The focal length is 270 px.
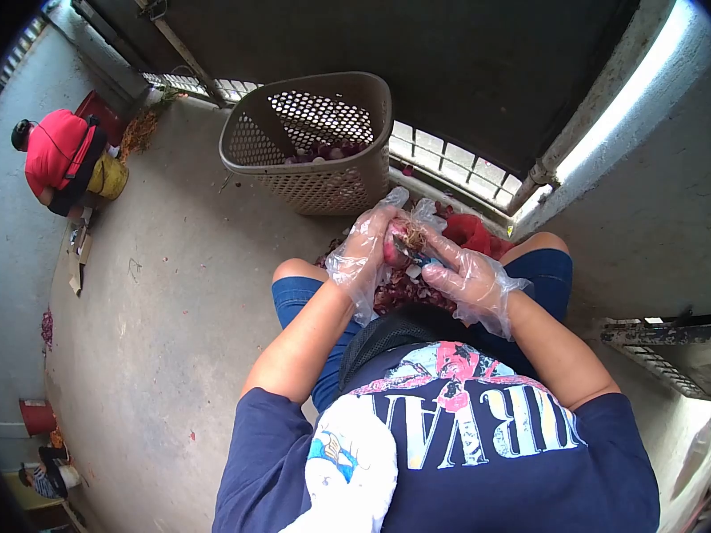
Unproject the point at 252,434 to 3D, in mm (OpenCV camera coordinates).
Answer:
(-104, 165, 219)

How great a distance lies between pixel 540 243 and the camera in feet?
1.241

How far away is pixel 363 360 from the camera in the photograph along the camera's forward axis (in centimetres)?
38.1

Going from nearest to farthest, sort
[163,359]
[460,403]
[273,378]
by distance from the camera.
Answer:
[460,403] → [273,378] → [163,359]

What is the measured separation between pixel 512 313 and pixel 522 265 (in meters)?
0.178

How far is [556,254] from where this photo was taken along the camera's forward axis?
0.356m

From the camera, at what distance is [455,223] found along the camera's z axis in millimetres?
761

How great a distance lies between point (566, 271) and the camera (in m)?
0.344

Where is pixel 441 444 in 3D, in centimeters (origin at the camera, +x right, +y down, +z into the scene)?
(6.5, 13.8, 17.1)

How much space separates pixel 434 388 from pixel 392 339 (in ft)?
0.535

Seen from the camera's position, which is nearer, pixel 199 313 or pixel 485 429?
pixel 485 429

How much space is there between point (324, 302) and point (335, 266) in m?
0.042

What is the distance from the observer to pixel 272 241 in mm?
959

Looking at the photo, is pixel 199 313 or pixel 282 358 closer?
pixel 282 358

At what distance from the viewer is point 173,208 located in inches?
43.60

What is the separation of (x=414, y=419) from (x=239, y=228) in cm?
100.1

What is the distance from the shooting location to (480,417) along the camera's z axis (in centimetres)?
18.4

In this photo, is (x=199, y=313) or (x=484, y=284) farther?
(x=199, y=313)

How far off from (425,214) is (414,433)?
22.4 centimetres

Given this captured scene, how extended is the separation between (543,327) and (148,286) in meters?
1.469

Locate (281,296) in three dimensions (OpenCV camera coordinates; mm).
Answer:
(-142, 56, 506)

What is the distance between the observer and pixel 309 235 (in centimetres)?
93.1

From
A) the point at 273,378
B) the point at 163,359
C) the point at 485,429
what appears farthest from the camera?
the point at 163,359
